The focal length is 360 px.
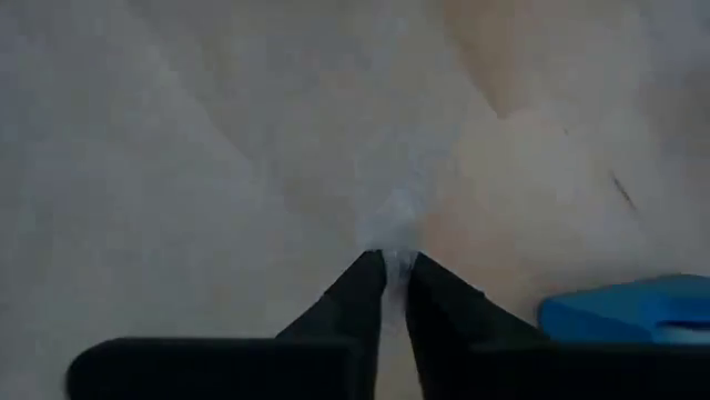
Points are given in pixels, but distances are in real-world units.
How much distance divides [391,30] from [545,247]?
14.9cm

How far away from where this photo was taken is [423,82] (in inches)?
7.82

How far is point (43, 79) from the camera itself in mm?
167

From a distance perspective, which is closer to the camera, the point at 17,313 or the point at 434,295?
the point at 434,295

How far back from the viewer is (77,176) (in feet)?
0.545

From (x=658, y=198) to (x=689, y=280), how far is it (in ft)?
0.162

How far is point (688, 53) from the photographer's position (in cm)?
23.2

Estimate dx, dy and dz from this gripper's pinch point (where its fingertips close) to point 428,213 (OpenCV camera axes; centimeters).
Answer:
(2.8, -1.2, 8.3)

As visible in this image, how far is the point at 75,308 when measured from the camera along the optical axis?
162mm

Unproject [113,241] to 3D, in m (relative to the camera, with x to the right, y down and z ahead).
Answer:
(-0.113, 0.019, 0.166)

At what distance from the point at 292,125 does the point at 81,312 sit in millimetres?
131

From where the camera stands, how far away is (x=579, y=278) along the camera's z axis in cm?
20.4

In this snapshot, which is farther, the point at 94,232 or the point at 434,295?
the point at 94,232

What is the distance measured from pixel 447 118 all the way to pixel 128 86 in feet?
0.538

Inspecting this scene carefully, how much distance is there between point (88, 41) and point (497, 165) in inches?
8.61

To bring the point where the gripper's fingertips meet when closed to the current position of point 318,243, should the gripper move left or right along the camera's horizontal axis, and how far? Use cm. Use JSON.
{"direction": "left", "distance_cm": 2.9}

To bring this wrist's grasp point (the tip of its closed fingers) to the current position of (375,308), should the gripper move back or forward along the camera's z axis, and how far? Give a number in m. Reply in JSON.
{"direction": "back", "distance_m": 0.041}

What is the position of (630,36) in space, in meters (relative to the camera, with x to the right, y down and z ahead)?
(0.175, -0.105, 0.226)

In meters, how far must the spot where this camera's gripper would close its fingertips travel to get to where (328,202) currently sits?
0.081

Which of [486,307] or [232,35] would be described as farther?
[232,35]

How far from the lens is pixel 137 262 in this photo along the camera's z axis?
0.549 feet

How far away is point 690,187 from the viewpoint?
0.729 feet

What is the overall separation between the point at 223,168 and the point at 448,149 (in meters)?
0.119

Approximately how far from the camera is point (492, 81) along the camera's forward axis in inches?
8.11

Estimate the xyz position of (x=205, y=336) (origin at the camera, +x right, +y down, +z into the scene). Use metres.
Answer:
(-0.071, 0.064, 0.169)
